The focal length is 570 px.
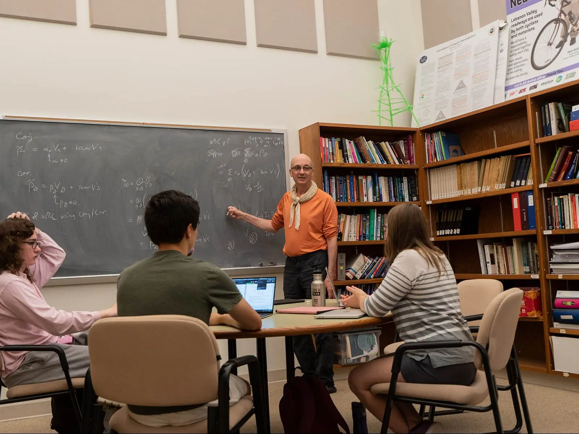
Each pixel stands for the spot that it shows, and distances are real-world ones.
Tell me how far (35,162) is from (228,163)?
4.74ft

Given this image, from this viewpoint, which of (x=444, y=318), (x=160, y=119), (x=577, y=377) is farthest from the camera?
(x=160, y=119)

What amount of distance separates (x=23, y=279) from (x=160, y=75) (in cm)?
234

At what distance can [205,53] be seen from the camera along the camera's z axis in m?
4.72

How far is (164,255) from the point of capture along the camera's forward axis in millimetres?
2027

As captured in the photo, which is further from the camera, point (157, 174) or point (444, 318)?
point (157, 174)

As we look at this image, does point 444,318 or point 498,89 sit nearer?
point 444,318

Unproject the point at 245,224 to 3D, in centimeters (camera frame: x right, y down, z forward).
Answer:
(-36, 7, 472)

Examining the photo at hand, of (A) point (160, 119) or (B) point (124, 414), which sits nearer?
(B) point (124, 414)

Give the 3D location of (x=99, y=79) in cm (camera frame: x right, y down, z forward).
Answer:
(-143, -104, 432)

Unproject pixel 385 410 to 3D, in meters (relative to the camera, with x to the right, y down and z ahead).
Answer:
(0.40, 0.80, 2.36)

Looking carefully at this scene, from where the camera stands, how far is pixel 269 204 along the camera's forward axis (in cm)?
482

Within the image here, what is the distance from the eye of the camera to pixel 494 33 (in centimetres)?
488

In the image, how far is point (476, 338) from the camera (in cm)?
250

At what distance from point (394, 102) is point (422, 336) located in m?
3.55

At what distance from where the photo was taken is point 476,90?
494 centimetres

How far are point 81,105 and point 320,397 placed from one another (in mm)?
2836

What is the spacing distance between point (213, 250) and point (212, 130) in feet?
3.20

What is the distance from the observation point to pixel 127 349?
70.9 inches

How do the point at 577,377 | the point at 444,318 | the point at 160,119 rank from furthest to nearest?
the point at 160,119, the point at 577,377, the point at 444,318

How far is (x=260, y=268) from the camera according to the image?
15.5 ft

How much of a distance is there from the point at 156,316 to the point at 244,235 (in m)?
2.92

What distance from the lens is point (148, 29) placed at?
14.7ft
